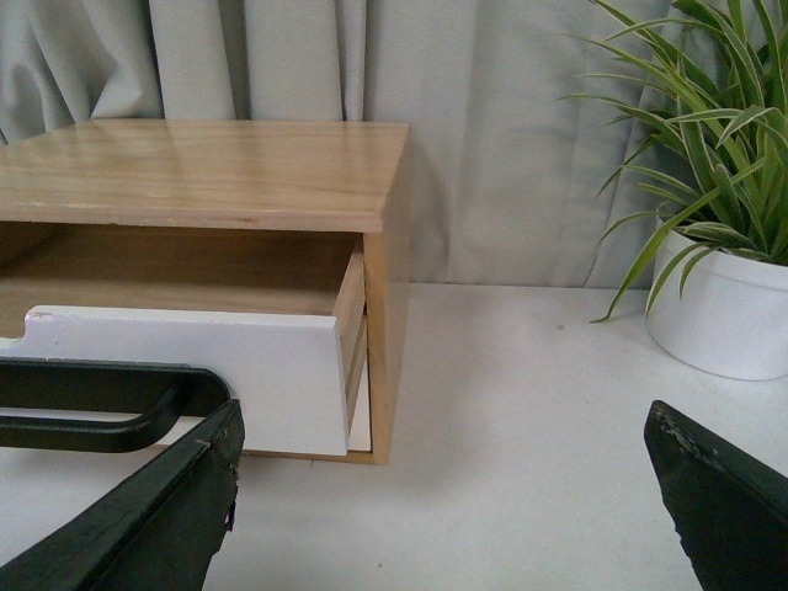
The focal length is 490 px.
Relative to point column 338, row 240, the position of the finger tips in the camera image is lower.
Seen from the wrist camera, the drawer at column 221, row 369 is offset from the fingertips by 86mm left.
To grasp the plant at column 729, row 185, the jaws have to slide right.
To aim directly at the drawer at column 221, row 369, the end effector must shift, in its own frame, down.
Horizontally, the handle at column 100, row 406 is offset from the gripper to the left.
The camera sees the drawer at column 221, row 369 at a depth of 219mm.
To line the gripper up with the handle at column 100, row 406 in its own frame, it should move 147mm left and 88mm down.
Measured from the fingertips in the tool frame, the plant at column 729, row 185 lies 277mm right, 52mm down and 334mm forward.
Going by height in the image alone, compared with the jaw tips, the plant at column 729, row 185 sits higher.
